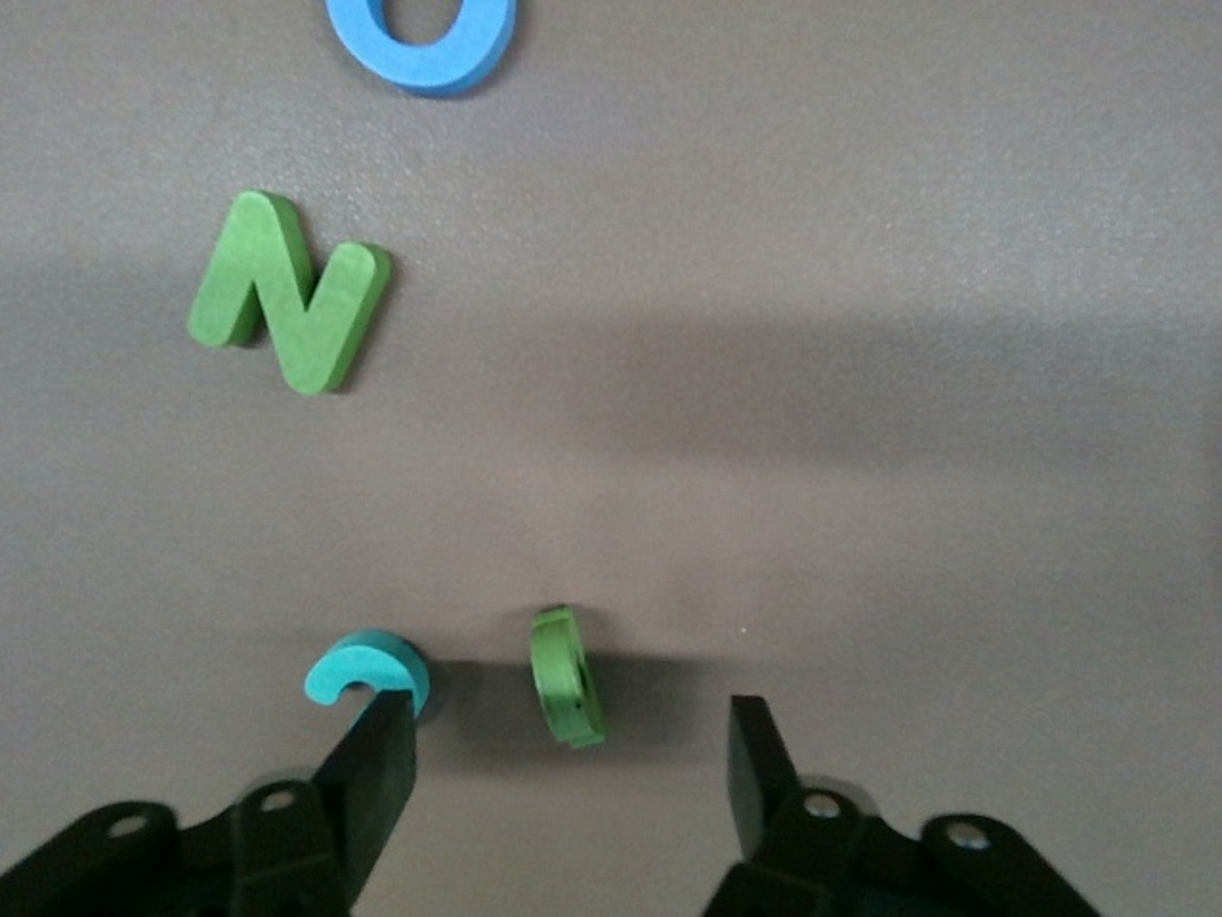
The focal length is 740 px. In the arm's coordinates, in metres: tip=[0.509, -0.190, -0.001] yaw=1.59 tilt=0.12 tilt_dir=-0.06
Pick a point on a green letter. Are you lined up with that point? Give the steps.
Green letter: pixel (568, 675)
Going straight down, the gripper lands at: (570, 746)
Gap right in the picture ≈ 0.001 m
Gap up in the picture ≈ 0.026 m
Picture right, in the arm's axes = (cos(yaw), sin(yaw)) = (cos(1.59), sin(1.59)) = (-0.019, 1.000)
Picture up, in the arm's axes = (-sin(yaw), cos(yaw)) = (-1.000, -0.019)
Move = gap right × picture right + gap up × picture up = 0.001 × (-0.019, 1.000) + 0.026 × (-1.000, -0.019) = (-0.026, 0.001) m
Goal = tip + move = (0.509, -0.190) + (-0.026, 0.001) = (0.483, -0.189) m
Distance to move = √((-0.026)² + 0.001²) = 0.026 m
Lined up (within 0.02 m)? 0.026 ≥ 0.02, so no
